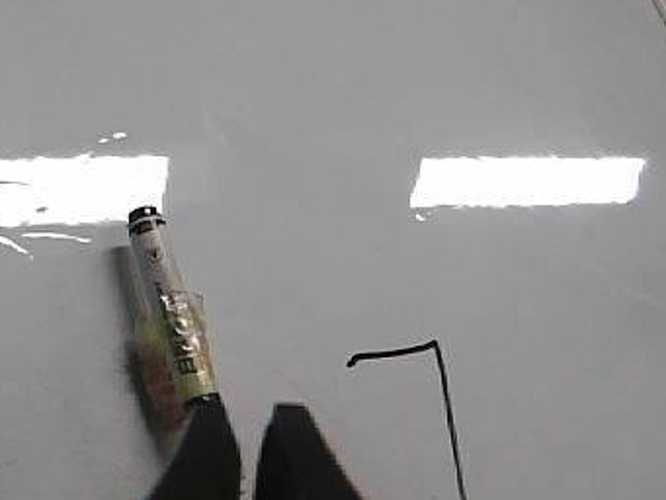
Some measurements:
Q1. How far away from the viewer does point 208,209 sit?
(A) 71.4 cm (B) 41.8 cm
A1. (B) 41.8 cm

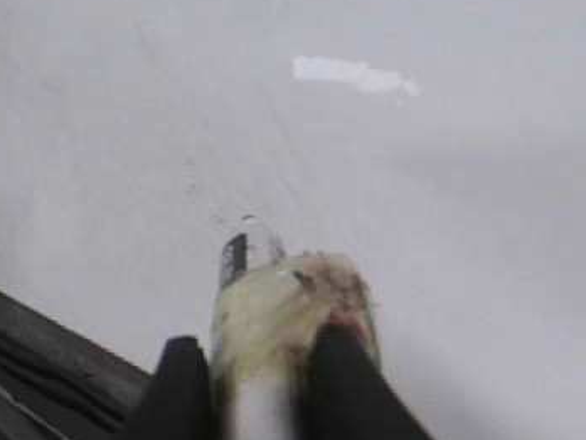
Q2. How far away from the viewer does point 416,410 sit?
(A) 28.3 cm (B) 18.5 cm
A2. (A) 28.3 cm

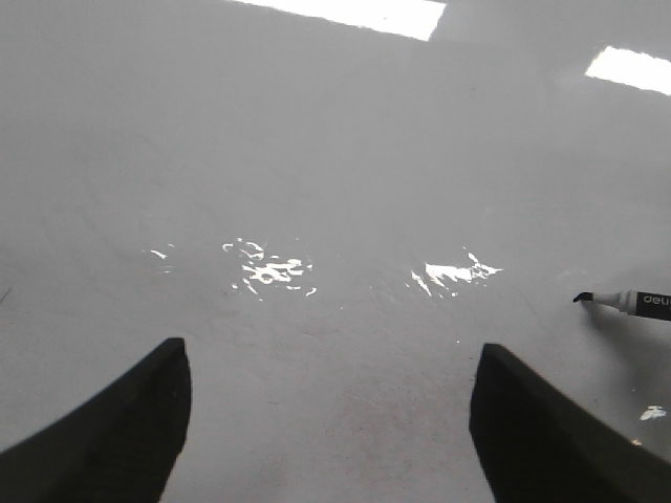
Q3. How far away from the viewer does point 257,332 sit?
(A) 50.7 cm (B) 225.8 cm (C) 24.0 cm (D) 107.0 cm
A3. (C) 24.0 cm

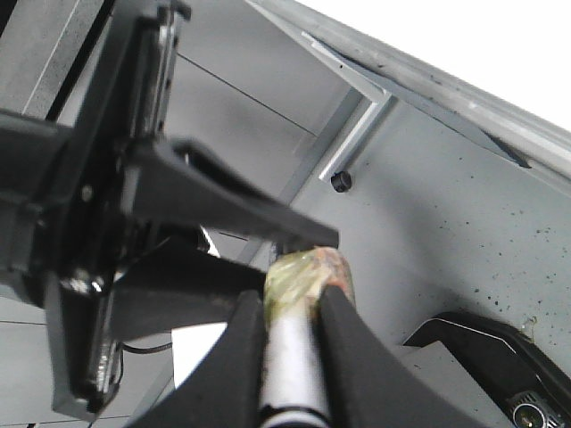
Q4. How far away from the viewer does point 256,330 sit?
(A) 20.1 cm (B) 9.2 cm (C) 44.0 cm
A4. (B) 9.2 cm

